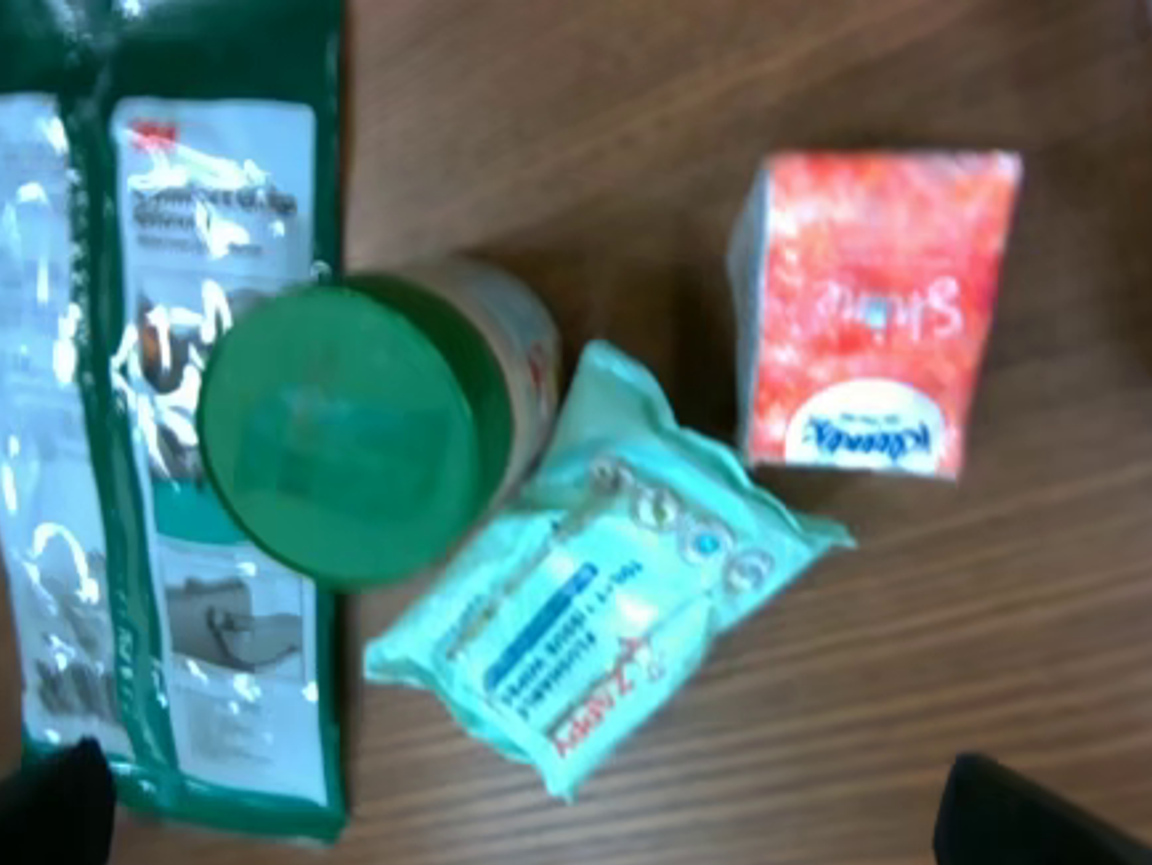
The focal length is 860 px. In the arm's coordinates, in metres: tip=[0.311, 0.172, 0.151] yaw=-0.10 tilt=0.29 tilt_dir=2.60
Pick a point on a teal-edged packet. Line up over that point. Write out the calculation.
Teal-edged packet: at (641, 547)
Where the gripper would land: (663, 460)
Offset right in the image ≈ -0.004 m
Offset up in the image ≈ -0.023 m
Image right, in the arm's axes = (cos(yaw), sin(yaw)) = (cos(-0.10), sin(-0.10)) = (0.995, -0.100)
Image up, in the arm's axes = (-sin(yaw), cos(yaw)) = (0.100, 0.995)
Move = offset right · image right + offset up · image up = -0.004 · (0.995, -0.100) + (-0.023) · (0.100, 0.995) = (-0.006, -0.022) m
Target = tip + move = (0.311, 0.172) + (-0.006, -0.022) = (0.305, 0.150) m
Length of the move = √((-0.006)² + (-0.022)²) = 0.023 m
Lined up before the move (within 0.02 m)? 0.023 ≥ 0.02, so no
